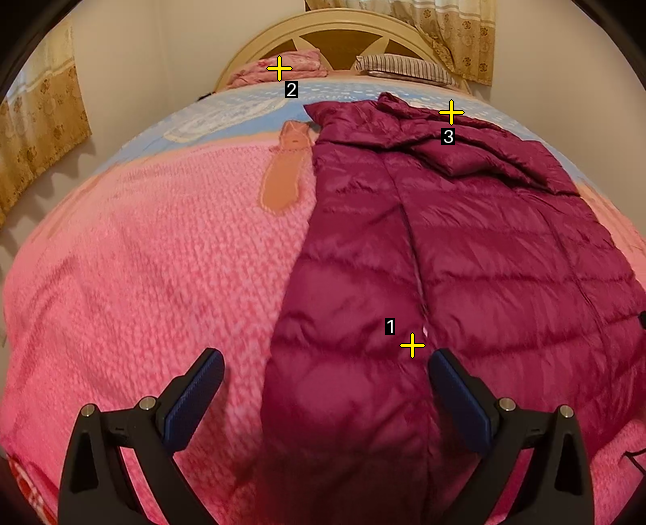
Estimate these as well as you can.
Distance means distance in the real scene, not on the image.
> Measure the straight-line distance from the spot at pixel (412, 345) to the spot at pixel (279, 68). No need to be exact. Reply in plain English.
Somewhere around 58 inches.
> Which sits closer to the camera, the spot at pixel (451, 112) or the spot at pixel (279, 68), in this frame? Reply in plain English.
The closer one is the spot at pixel (451, 112).
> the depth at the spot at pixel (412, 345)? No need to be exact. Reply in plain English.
I'd say 4 inches.
